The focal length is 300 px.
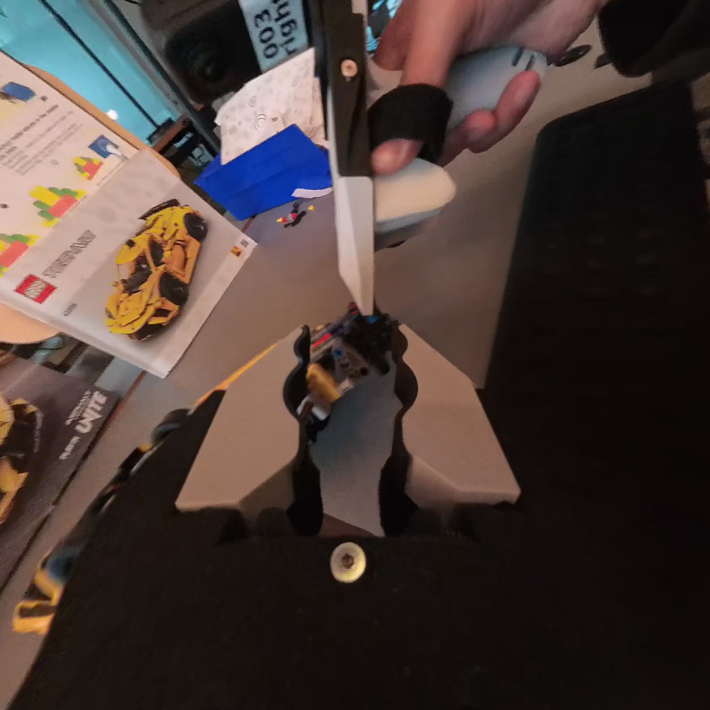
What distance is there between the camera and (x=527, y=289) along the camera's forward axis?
0.637 ft

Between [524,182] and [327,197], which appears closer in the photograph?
[524,182]

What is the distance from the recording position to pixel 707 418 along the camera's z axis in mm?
123

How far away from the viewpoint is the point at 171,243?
17.30 inches

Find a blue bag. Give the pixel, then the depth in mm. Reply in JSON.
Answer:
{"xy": [265, 173], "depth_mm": 506}

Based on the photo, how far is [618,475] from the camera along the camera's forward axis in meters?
0.13

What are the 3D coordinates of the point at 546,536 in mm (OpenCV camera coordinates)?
(37, 35, 57)

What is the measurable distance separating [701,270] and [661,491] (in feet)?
0.38

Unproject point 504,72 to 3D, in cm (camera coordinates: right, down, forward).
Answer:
(7.6, -14.4, 15.2)

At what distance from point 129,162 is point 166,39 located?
36.8 cm

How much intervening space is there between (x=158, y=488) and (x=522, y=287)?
0.706 ft

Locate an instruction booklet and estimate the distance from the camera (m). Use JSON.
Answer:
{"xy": [127, 265], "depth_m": 0.398}

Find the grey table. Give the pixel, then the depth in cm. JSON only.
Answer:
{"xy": [442, 276], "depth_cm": 26.5}

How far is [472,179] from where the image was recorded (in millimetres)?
317

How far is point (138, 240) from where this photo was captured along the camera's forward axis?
1.346 feet

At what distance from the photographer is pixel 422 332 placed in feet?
0.80

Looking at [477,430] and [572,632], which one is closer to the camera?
[572,632]

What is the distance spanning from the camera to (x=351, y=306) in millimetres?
182

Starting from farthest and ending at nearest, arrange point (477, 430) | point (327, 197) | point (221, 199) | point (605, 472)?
point (221, 199), point (327, 197), point (605, 472), point (477, 430)

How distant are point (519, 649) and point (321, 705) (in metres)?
0.03
